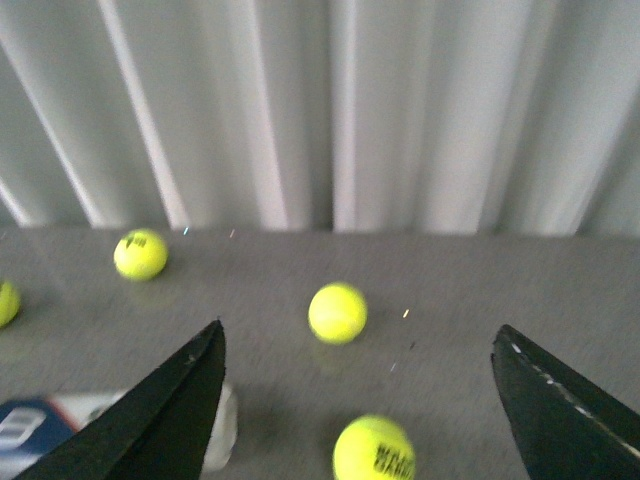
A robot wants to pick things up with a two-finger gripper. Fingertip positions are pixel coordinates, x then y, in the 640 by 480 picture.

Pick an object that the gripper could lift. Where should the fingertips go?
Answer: [[300, 320], [375, 314]]

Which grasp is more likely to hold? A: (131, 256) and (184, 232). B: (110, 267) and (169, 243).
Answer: B

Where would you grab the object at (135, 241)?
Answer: [[109, 269], [173, 246]]

